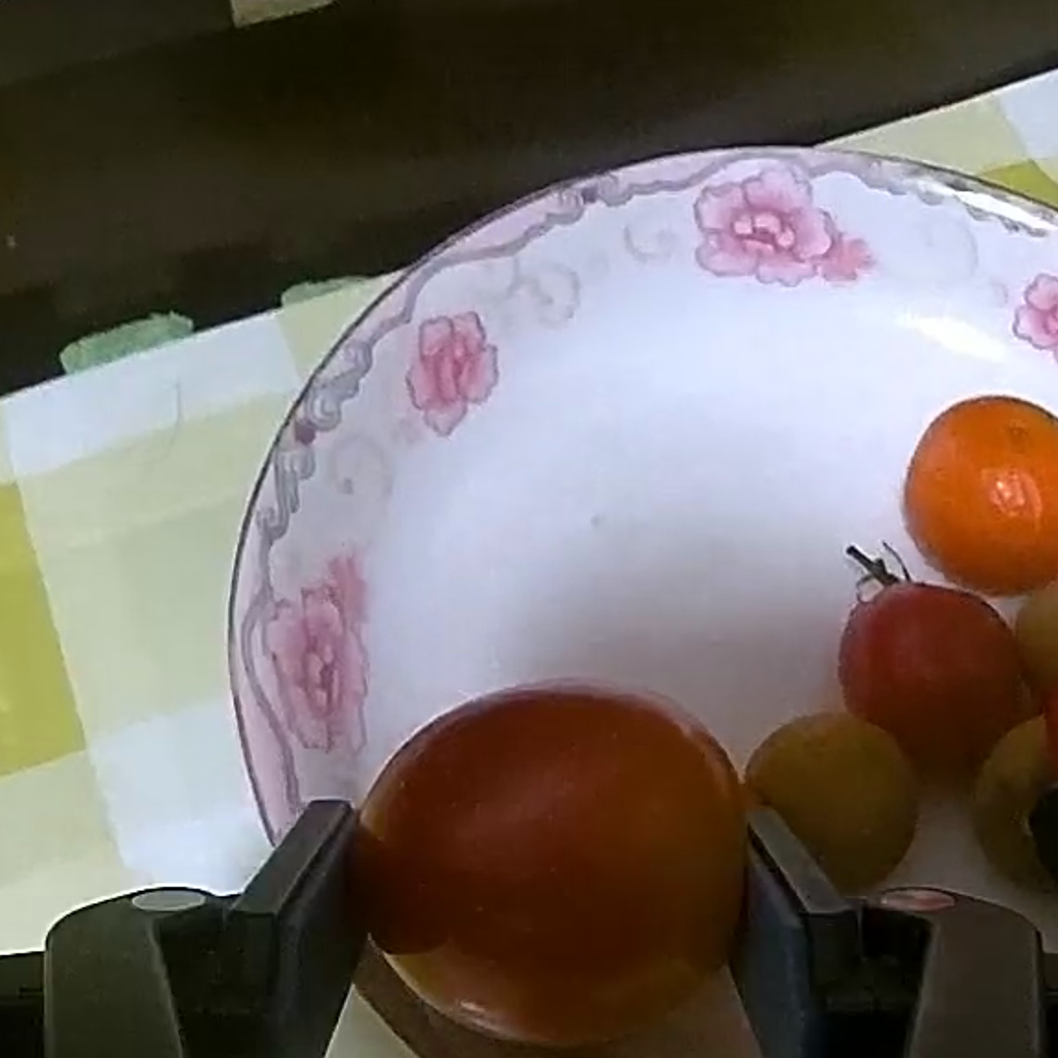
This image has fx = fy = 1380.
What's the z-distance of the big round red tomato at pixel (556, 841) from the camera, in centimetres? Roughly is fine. 13 centimetres.
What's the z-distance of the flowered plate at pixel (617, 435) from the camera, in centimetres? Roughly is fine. 24 centimetres.
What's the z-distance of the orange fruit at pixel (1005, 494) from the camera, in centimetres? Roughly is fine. 21 centimetres.
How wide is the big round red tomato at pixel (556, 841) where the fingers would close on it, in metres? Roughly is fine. 0.04 metres.
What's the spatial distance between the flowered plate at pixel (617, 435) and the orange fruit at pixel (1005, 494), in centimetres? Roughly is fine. 7 centimetres.
